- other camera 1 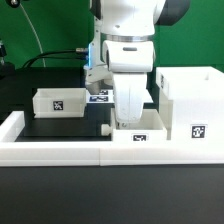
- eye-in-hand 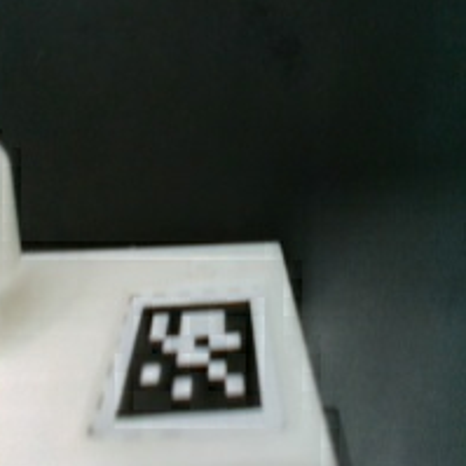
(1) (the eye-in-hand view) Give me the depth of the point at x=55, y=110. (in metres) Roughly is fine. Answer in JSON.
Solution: {"value_m": 0.08}
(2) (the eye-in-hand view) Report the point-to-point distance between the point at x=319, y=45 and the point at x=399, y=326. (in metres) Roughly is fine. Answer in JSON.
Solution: {"value_m": 0.05}
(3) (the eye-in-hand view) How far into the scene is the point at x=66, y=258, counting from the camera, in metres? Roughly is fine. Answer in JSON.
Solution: {"value_m": 0.08}
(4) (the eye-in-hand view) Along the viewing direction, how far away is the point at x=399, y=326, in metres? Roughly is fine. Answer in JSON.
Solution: {"value_m": 0.09}
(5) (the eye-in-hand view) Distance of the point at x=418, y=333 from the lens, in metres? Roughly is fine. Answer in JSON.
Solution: {"value_m": 0.10}
